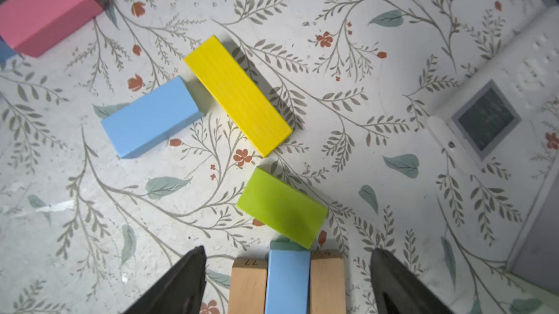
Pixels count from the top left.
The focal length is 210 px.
> Suppose the yellow block at (211, 63) stays put and the pink block at (55, 6) is blown away from it. Would the pink block at (55, 6) drift to the right in the photo?
No
> False or true: from the camera, it is false that the plain tan wooden block at (249, 269) is left of the pink block at (55, 6)?
True
